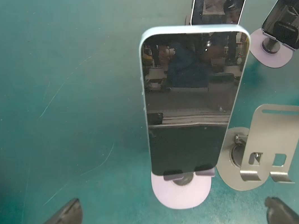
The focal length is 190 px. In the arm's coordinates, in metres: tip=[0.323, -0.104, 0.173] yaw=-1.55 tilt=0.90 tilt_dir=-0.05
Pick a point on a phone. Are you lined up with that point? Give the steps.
Phone: pixel (191, 101)
Where the gripper would land if lowered straight down: (160, 201)
Offset right in the picture: about 0.017 m
Offset up in the picture: about 0.067 m
Picture right, in the arm's axes = (cos(yaw), sin(yaw)) = (cos(-1.55), sin(-1.55)) = (0.021, -1.000)
Picture up, in the arm's axes = (-sin(yaw), cos(yaw)) = (1.000, 0.021)
Move = offset right * picture right + offset up * picture up = 0.017 * (0.021, -1.000) + 0.067 * (1.000, 0.021) = (0.067, -0.016) m
New position = tip + move = (0.323, -0.104) + (0.067, -0.016) = (0.390, -0.120) m
Length of the move = sqrt(0.067^2 + (-0.016)^2) = 0.069 m
Lined up (within 0.02 m)? 0.069 >= 0.02, so no
